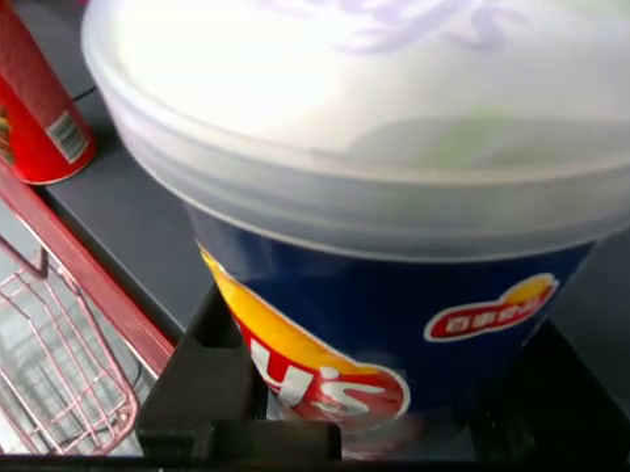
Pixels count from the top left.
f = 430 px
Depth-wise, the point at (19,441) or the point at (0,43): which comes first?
point at (0,43)
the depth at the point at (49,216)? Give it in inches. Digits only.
12.9
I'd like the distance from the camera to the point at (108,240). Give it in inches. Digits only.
11.9
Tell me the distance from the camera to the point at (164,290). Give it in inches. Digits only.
10.9
